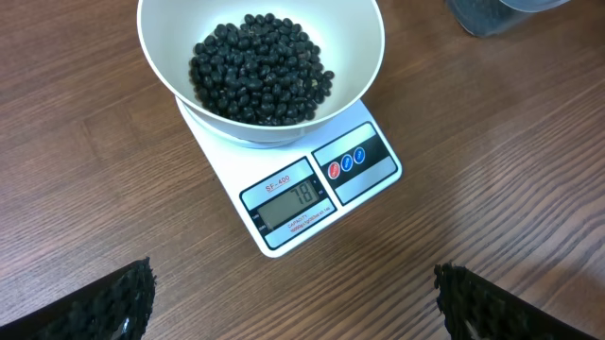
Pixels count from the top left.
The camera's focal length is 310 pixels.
Which is the shorter reach from the fingertips, the white bowl at (341, 23) or the white scale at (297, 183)?
a. the white bowl
b. the white scale
b
